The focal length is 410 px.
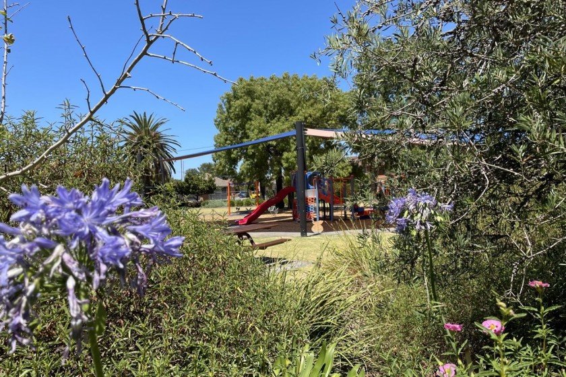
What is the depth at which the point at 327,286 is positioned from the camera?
3674 millimetres

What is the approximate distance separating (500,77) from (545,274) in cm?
177

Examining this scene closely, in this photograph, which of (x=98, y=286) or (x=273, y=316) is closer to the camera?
(x=98, y=286)

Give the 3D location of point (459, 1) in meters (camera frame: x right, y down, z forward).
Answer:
(1.23, -1.30, 2.81)

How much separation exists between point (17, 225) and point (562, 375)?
10.2 ft

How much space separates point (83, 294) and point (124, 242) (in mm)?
133

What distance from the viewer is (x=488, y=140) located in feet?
7.87

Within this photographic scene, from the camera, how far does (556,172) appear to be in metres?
1.90

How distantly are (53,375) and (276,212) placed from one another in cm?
2241

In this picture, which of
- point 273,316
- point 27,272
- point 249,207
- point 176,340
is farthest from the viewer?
point 249,207

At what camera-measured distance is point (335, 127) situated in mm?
24734

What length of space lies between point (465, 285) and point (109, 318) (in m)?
2.83

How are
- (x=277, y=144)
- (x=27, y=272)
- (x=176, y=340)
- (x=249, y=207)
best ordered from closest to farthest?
(x=27, y=272) < (x=176, y=340) < (x=277, y=144) < (x=249, y=207)

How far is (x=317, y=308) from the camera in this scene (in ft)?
11.1

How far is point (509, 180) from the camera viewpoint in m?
2.59

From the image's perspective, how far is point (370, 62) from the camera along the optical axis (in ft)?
9.86

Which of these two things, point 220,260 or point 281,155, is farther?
point 281,155

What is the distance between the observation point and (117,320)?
229 cm

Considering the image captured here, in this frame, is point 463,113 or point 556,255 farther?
point 556,255

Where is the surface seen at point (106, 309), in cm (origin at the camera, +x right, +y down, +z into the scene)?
(-97, 67, 224)

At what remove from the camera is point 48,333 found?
6.88 feet

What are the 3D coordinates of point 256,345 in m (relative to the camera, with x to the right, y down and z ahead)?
(-0.16, 0.92, 2.38)

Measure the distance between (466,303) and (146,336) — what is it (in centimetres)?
254
